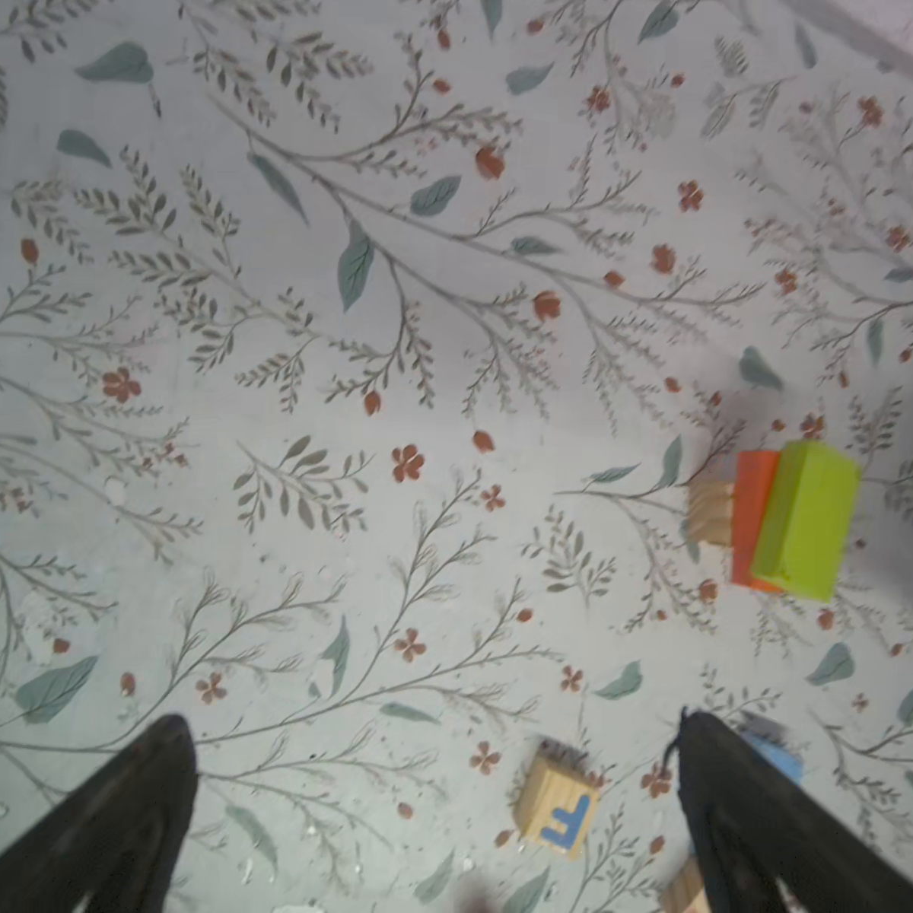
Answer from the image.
What is the longest dimension of the green block seen at (816, 480)? Measure in centimetres. Just the number.

6

The cube seen at (553, 809) less wide than 6 cm? (yes/no)

Yes

Do you know how wide the green block seen at (816, 480) is? Measure in centimetres. Just the number.

4

How far is the green block seen at (816, 480) to the cube seen at (553, 809)? Measure in centimetres. Just the number.

18

I want to know how far the green block seen at (816, 480) is from the camera. Measure in centimetres. Just the number.

22

